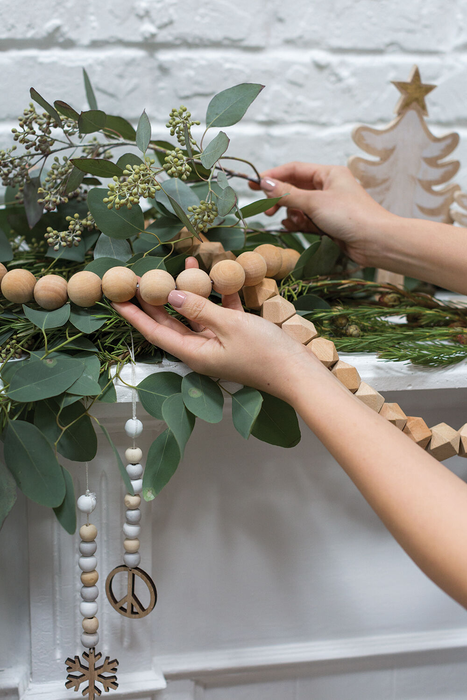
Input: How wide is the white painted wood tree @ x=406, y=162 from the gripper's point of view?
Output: Around 12.7 cm
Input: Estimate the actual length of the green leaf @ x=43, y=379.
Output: Around 6.2 cm
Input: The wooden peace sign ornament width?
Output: Around 4.8 cm
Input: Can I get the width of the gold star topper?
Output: Around 4.2 cm
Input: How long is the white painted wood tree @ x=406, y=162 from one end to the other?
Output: Around 25.0 cm
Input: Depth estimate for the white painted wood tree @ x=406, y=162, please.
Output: Around 73.2 cm
